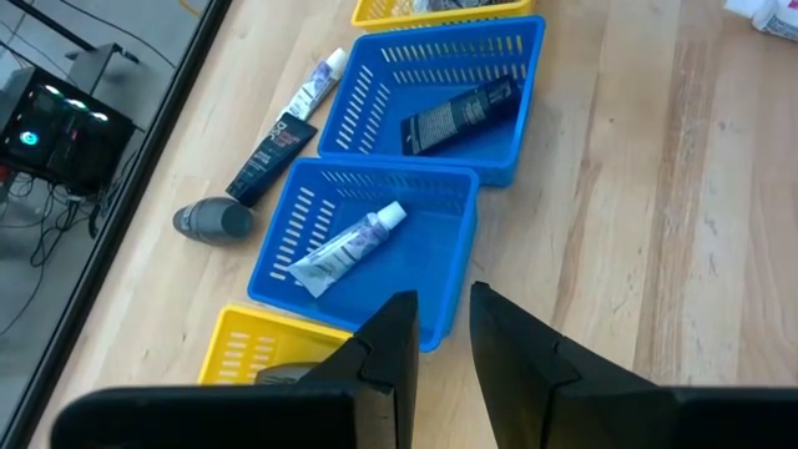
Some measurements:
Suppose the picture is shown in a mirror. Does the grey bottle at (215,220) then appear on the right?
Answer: yes
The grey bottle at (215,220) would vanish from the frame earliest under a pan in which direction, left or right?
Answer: right
